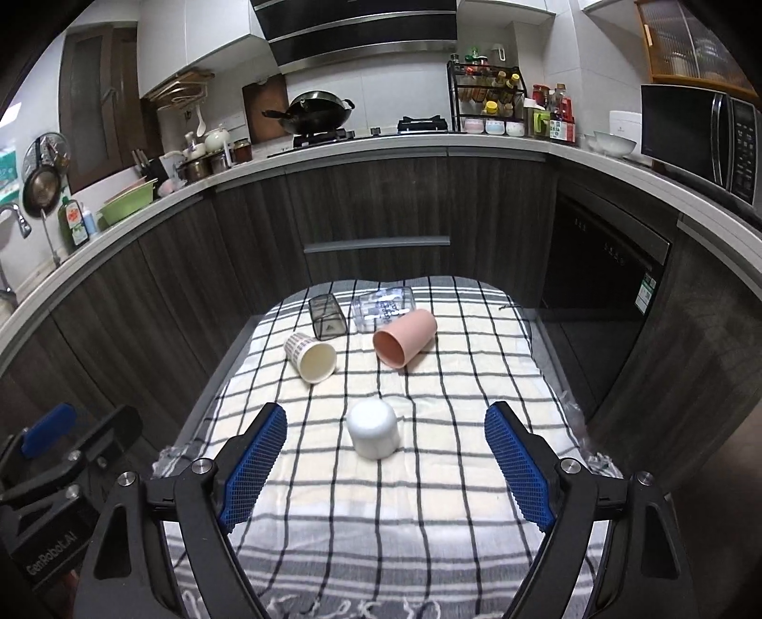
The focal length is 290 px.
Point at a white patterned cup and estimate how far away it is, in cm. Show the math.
Pixel: (311, 355)
Edges: (293, 368), (326, 342)
Span in pixels = sqrt((326 - 293)^2 + (368 - 342)^2) = 42 px
Physical span ≈ 7.0 cm
Distance = focal length * physical span / span in pixels = 290 * 7.0 / 42 = 48.3 cm
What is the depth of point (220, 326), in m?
1.153
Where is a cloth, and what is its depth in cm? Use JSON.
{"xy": [429, 500], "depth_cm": 31.5}
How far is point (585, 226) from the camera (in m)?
0.688
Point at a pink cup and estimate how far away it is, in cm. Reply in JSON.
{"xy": [404, 338], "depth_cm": 46.9}
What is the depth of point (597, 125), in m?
0.685
